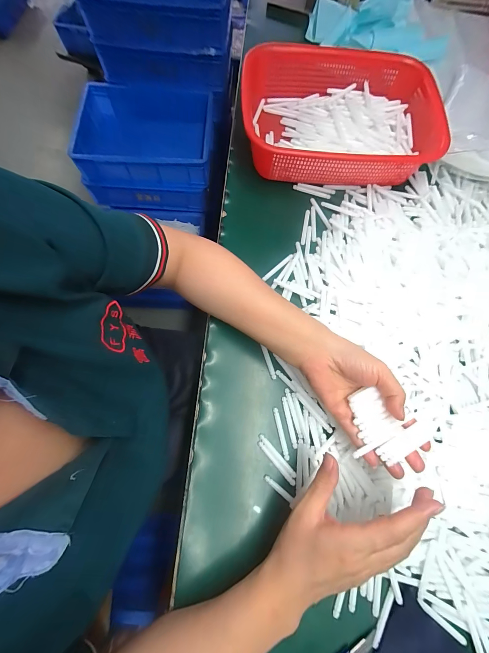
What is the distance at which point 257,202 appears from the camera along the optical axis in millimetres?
433

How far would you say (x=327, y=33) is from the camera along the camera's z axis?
0.520m

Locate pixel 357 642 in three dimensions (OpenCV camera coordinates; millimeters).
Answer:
(109, 303, 279)

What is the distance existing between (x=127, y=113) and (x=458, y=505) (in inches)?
48.82

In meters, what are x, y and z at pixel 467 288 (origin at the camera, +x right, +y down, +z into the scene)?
(0.292, -0.050, 0.379)

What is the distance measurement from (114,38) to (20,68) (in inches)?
43.57

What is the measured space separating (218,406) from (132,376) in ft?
0.386

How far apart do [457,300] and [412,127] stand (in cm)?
27.9

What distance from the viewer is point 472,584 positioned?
0.296 m

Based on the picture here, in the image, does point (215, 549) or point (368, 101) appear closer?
point (215, 549)

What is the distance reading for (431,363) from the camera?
0.356m

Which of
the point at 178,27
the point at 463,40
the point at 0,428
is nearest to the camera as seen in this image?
the point at 0,428

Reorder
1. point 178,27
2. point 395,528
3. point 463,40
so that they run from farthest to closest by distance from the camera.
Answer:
point 178,27 > point 463,40 > point 395,528

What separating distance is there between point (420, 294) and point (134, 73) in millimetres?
1023

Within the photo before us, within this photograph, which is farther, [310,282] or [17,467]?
[310,282]

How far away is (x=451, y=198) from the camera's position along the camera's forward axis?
44.8 centimetres

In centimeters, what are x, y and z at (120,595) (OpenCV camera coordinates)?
(-21.3, 46.3, 50.0)

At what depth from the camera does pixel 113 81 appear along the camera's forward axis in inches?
34.50

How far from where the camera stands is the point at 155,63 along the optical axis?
84.0cm

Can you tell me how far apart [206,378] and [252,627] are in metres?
0.222

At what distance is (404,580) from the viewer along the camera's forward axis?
0.976 feet

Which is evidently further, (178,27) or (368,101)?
(178,27)

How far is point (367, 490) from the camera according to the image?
315mm
